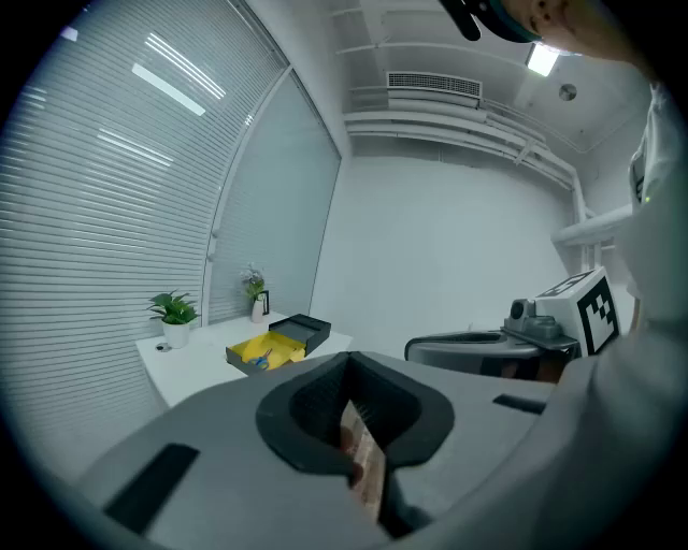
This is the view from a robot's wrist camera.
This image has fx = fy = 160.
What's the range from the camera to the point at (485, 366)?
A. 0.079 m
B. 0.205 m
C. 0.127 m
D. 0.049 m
A. 0.079 m
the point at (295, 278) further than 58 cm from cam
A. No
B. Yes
B. Yes
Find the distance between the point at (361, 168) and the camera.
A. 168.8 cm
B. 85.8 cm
A. 168.8 cm
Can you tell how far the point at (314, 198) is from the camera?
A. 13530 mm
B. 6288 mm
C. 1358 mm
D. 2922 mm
C. 1358 mm
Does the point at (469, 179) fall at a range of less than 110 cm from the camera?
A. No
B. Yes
A. No
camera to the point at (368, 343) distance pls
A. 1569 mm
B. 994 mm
A. 1569 mm
